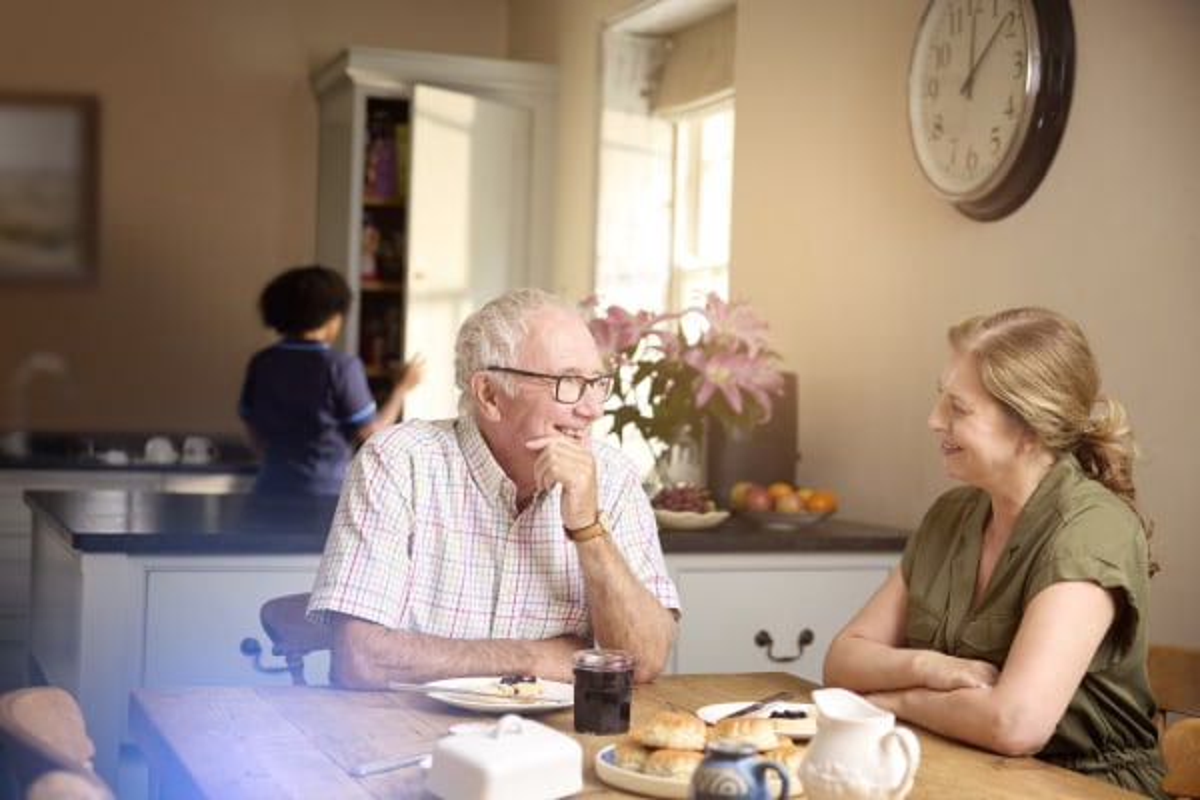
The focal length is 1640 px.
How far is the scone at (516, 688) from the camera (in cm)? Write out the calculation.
Endpoints: (495, 686), (542, 688)
Real size ≈ 5.8 cm
Size in the image = √((542 − 495)² + (688 − 686)²) = 47 px
Depth = focal length × real size / size in the image = 1640 × 5.8 / 47 = 202.4 cm
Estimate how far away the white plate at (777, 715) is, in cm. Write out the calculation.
Endpoints: (695, 711), (816, 723)
Real size ≈ 14.1 cm
Size in the image = √((816 − 695)² + (723 − 711)²) = 122 px
Depth = focal length × real size / size in the image = 1640 × 14.1 / 122 = 189.5 cm
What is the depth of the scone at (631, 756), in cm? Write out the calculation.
Endpoints: (613, 748), (647, 759)
Real size ≈ 3.5 cm
Size in the image = √((647 − 613)² + (759 − 748)²) = 36 px
Depth = focal length × real size / size in the image = 1640 × 3.5 / 36 = 159.4 cm
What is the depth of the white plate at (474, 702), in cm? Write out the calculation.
Endpoints: (426, 693), (573, 697)
Real size ≈ 17.3 cm
Size in the image = √((573 − 426)² + (697 − 693)²) = 147 px
Depth = focal length × real size / size in the image = 1640 × 17.3 / 147 = 193.0 cm
